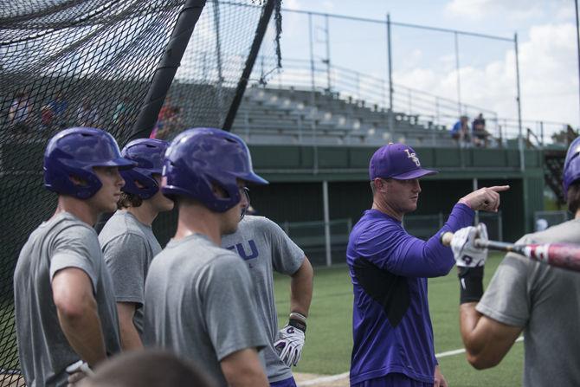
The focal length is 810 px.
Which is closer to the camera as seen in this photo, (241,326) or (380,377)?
(241,326)

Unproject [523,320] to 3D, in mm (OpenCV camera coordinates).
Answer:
(772, 421, 2680)

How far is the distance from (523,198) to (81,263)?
93.8ft

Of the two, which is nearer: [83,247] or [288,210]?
[83,247]

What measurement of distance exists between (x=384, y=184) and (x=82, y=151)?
1.67 m

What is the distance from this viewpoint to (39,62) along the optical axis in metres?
5.63

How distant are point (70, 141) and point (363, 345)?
5.87 feet

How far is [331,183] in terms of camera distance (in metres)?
26.6

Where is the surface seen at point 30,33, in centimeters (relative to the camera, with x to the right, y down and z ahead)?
(-195, -121, 611)

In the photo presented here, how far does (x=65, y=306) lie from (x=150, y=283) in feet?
1.22

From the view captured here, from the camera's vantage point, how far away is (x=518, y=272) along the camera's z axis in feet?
8.71

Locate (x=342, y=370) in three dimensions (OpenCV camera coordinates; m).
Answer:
(0.54, 1.83, 8.38)

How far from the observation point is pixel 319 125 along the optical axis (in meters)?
28.2

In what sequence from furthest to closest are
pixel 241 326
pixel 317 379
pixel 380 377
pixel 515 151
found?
pixel 515 151, pixel 317 379, pixel 380 377, pixel 241 326

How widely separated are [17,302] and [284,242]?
1658 millimetres

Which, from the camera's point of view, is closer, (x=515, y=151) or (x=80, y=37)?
(x=80, y=37)

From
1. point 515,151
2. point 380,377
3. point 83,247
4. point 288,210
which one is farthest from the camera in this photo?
point 515,151

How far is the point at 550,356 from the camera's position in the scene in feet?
8.86

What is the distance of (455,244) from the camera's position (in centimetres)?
272

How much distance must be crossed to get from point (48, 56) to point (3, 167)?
83 centimetres

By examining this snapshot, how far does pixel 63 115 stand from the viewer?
18.3 ft

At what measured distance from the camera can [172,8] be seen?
5.01m

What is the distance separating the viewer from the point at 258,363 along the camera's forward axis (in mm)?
2615
